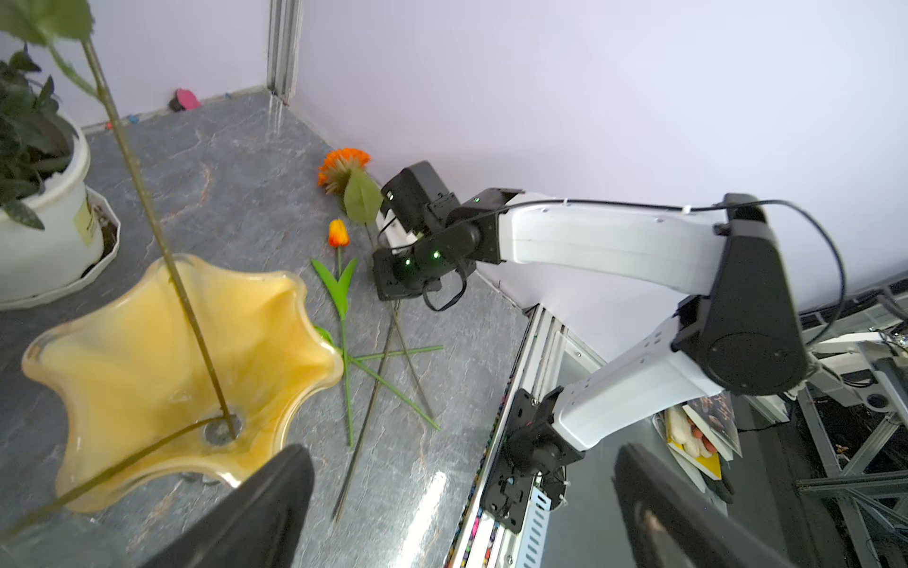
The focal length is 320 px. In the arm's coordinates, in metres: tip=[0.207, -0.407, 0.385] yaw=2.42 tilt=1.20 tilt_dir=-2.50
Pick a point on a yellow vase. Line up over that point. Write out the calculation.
Yellow vase: at (121, 363)
Spot straight below the gripper: (298, 528)
Gap right in the picture ≈ -0.149 m
Gap up in the picture ≈ 0.068 m
Picture right, in the arm's axes = (cos(yaw), sin(yaw)) = (cos(2.42), sin(2.42)) = (-0.751, 0.661)
Picture up, in the arm's axes = (-sin(yaw), cos(yaw)) = (-0.661, -0.751)
Move = gap right × picture right + gap up × picture up = -0.149 × (-0.751, 0.661) + 0.068 × (-0.661, -0.751) = (0.067, -0.150) m
Goal = tip + move = (0.207, -0.407) + (0.067, -0.150) = (0.274, -0.557) m
Distance to move = √(0.067² + (-0.150)²) = 0.164 m
Lined up before moving (within 0.02 m)? 0.164 ≥ 0.02, so no
